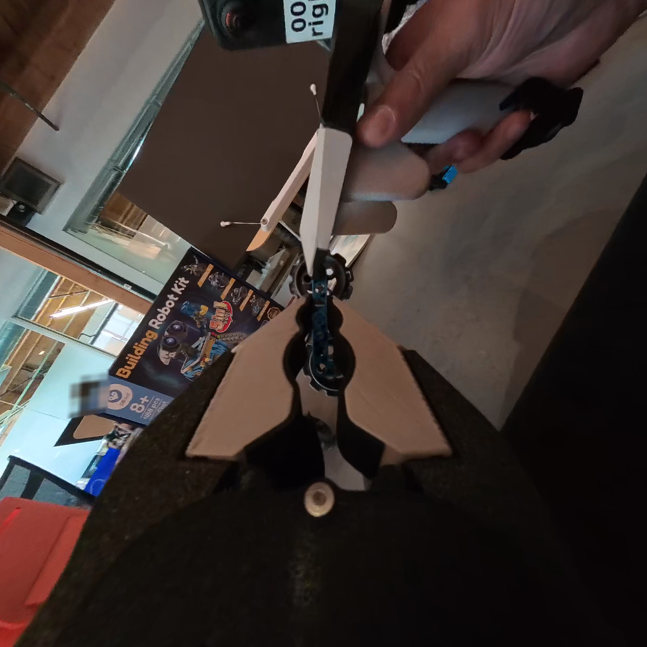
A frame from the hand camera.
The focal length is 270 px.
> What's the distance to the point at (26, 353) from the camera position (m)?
3.680 metres
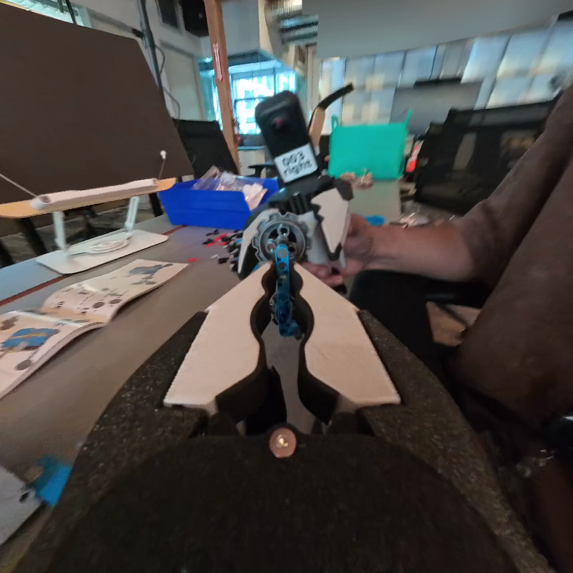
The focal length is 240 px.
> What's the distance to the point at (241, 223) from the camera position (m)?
0.639 metres
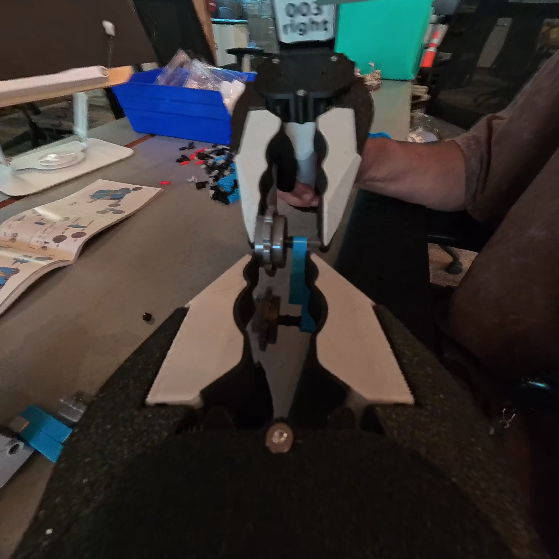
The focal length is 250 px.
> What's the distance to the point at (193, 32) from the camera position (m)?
1.405 metres
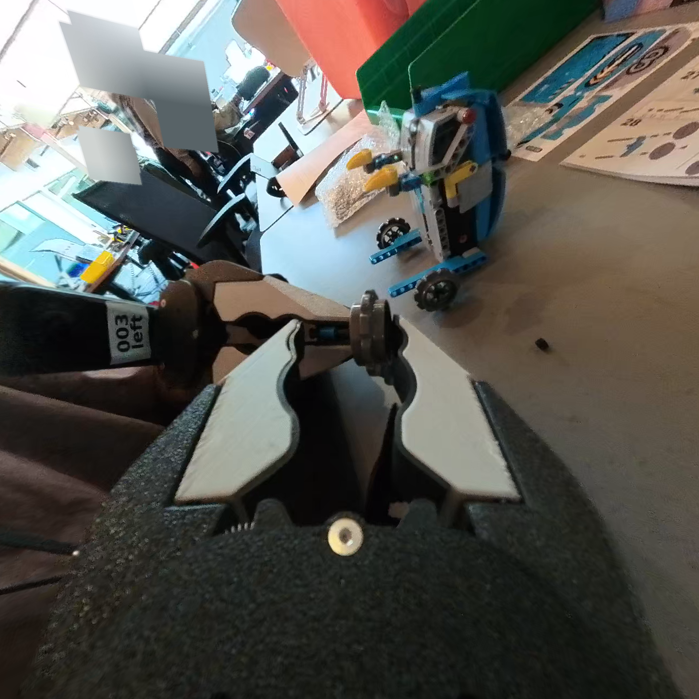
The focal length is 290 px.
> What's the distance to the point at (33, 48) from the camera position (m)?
3.955 metres
